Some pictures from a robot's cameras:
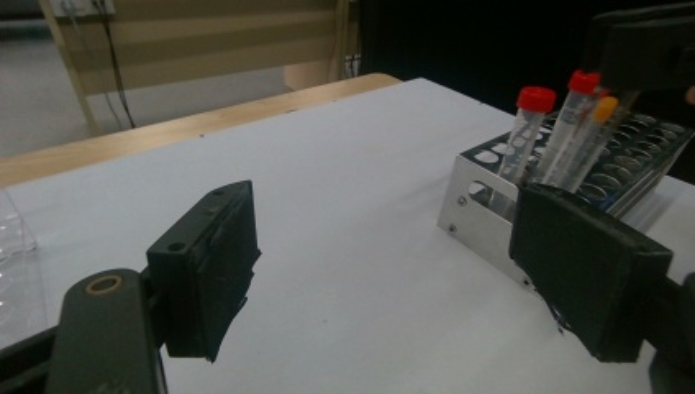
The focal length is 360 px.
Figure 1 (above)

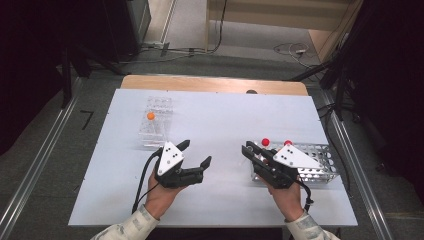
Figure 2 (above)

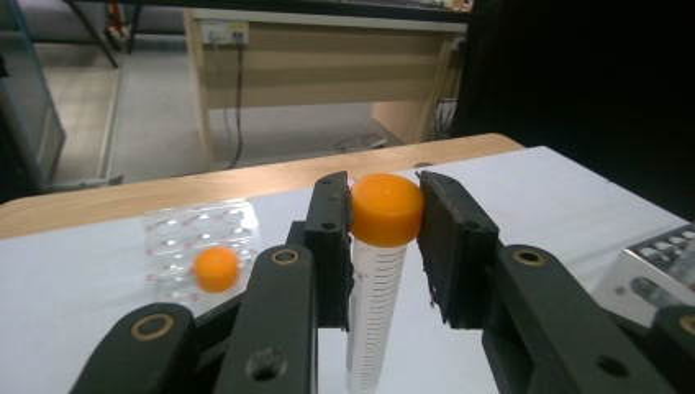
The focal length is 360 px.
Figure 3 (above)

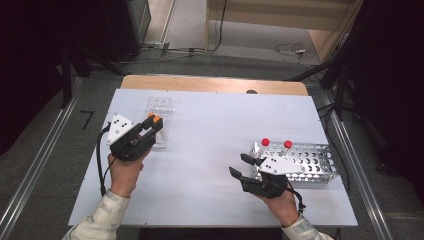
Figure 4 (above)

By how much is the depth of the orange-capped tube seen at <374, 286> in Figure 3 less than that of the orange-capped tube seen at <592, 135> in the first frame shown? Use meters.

0.137m

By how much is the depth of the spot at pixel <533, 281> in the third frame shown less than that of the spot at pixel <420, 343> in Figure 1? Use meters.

0.164m

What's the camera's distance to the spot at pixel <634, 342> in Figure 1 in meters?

Approximately 0.069m

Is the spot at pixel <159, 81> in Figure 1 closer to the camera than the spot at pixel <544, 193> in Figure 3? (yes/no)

No

